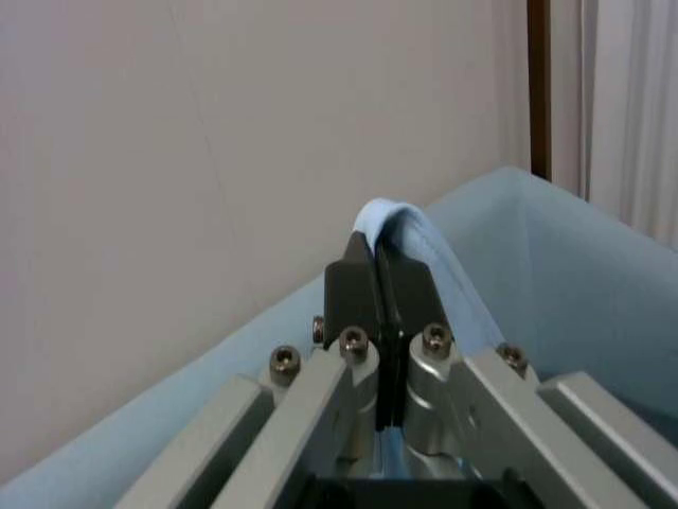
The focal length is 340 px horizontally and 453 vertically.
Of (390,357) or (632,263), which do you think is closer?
(390,357)

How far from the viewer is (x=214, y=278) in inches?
22.77

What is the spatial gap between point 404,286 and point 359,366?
0.111 feet

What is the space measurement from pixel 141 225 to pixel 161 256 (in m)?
0.04

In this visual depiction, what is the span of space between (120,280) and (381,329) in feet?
1.67

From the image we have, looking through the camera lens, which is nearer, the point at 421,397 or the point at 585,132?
the point at 421,397

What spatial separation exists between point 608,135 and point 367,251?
4.058 ft

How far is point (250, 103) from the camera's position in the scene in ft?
1.84

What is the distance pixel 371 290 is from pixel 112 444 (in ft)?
1.58

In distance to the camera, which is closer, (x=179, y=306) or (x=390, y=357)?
(x=390, y=357)

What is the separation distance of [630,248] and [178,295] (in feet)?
2.58

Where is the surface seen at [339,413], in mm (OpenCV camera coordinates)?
(1, 28, 82)

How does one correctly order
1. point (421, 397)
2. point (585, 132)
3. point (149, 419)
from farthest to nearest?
point (585, 132) → point (149, 419) → point (421, 397)

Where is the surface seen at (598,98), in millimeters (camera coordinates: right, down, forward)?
(786, -355, 1020)

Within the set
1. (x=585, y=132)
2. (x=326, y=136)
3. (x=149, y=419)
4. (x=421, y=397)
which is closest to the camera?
(x=421, y=397)

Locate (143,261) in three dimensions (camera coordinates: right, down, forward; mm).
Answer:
(-285, 6, 508)

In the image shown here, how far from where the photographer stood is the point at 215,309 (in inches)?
23.17

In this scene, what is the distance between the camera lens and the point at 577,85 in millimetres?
1041

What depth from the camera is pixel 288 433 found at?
6.7cm

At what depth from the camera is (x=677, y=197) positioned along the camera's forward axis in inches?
37.65

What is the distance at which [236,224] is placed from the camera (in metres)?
0.58

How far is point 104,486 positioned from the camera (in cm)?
43.1

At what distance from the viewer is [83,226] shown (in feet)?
1.51
